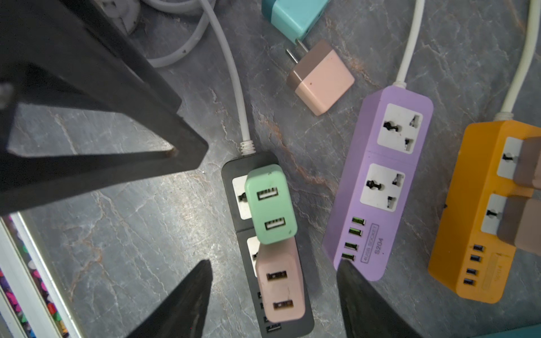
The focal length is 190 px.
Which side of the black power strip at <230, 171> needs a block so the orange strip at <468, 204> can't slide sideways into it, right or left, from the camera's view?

right

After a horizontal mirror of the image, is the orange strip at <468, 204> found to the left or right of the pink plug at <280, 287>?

left

